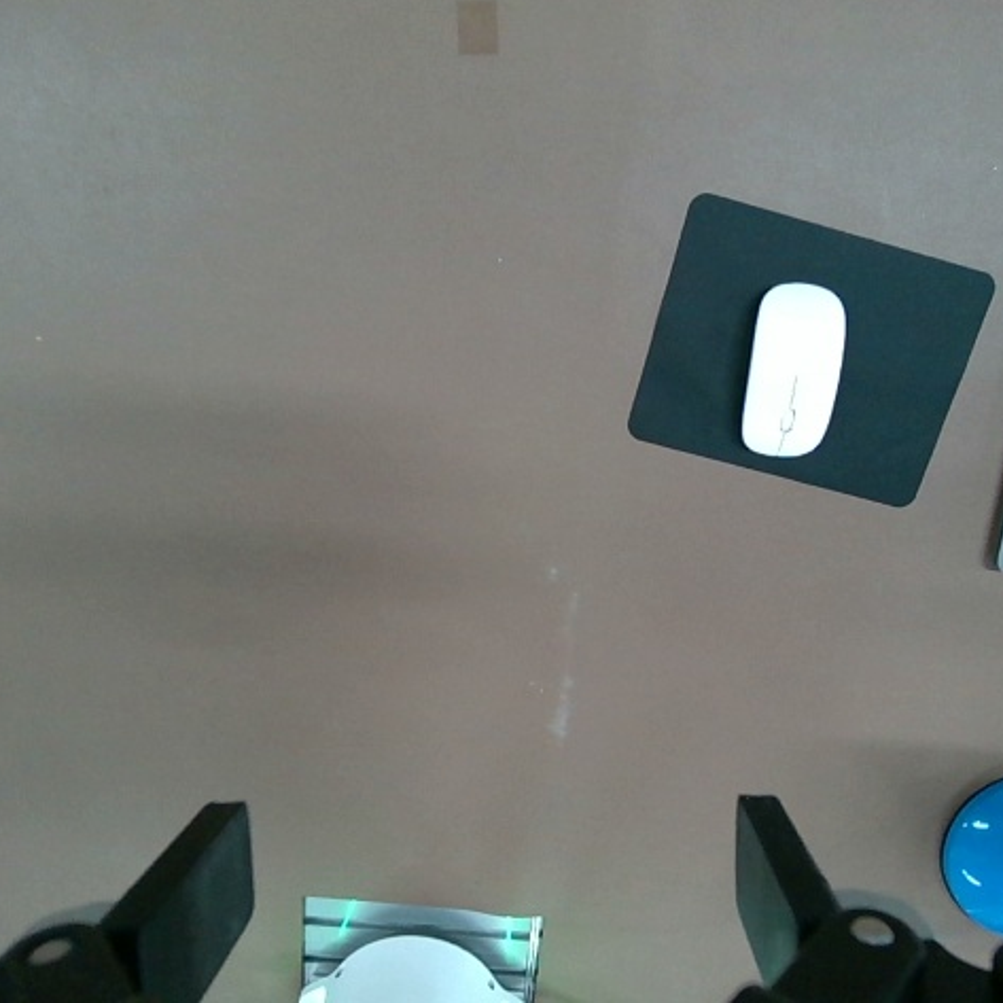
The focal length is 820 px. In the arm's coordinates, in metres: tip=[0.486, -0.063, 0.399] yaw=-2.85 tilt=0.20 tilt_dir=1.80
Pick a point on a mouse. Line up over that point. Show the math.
Mouse: at (800, 323)
Where the gripper would land: (540, 422)
Error right in the image ~ 0.167 m
Error up in the image ~ 0.065 m
Image right, in the arm's axes = (cos(yaw), sin(yaw)) = (cos(-2.85), sin(-2.85)) = (-0.958, -0.287)
Image up, in the arm's axes = (-sin(yaw), cos(yaw)) = (0.287, -0.958)
Move = error right * image right + error up * image up = 0.167 * (-0.958, -0.287) + 0.065 * (0.287, -0.958) = (-0.141, -0.110) m
Goal = tip + move = (0.486, -0.063) + (-0.141, -0.110) = (0.345, -0.173) m
Length of the move = sqrt((-0.141)**2 + (-0.110)**2) = 0.179 m
Already lined up (within 0.02 m)? 0.179 >= 0.02, so no
